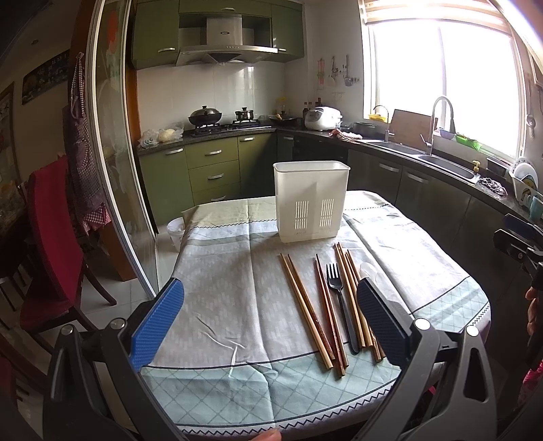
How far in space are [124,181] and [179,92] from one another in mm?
1347

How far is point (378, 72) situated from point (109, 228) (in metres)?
2.430

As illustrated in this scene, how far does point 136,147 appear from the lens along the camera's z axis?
4.621 ft

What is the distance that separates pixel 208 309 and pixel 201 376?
0.113 meters

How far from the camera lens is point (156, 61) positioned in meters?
1.278

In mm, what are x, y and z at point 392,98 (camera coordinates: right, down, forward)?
(1049, -1055, 1323)

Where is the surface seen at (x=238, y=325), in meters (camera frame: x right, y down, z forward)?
(-0.045, 0.148, 0.272)

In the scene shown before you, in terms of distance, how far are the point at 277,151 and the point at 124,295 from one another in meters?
1.808

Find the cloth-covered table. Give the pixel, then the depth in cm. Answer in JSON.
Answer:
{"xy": [217, 305], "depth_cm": 30.4}

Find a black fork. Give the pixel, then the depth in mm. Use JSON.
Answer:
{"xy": [339, 299], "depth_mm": 302}

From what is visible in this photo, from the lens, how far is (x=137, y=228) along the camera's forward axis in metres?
1.066

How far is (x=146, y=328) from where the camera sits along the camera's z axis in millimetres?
68

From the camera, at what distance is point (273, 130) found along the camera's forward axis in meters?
1.818

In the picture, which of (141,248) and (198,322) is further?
(141,248)

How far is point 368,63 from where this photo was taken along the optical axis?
1.300 meters

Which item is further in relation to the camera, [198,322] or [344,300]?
[344,300]

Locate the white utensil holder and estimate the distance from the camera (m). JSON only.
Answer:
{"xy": [311, 200], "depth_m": 0.392}

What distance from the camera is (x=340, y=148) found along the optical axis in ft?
4.102

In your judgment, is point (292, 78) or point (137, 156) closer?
point (137, 156)

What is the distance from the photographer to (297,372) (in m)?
0.207
